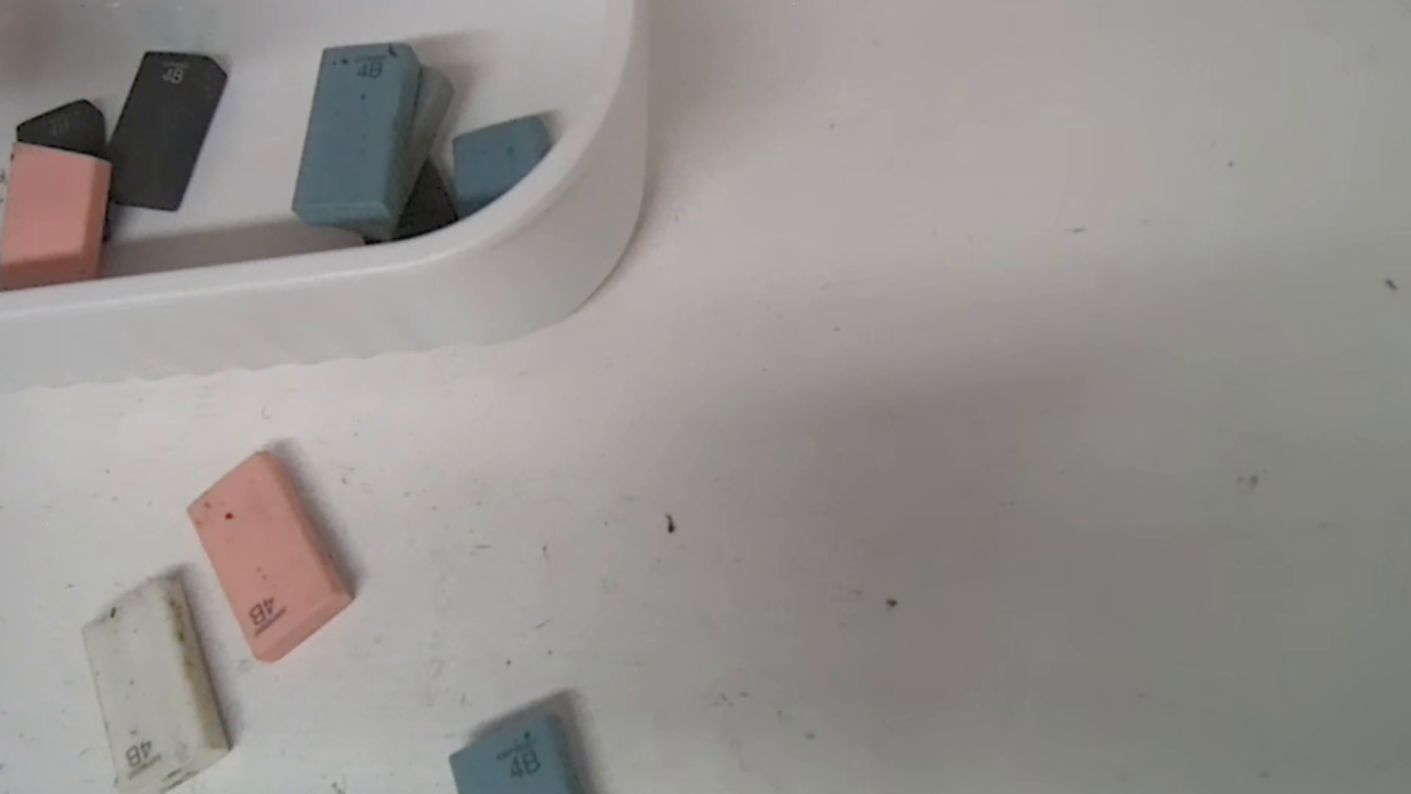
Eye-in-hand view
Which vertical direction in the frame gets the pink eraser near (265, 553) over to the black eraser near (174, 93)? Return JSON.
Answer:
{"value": "up"}
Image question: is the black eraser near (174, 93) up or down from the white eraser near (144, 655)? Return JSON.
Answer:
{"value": "up"}
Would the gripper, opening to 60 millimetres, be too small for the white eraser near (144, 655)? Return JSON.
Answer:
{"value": false}
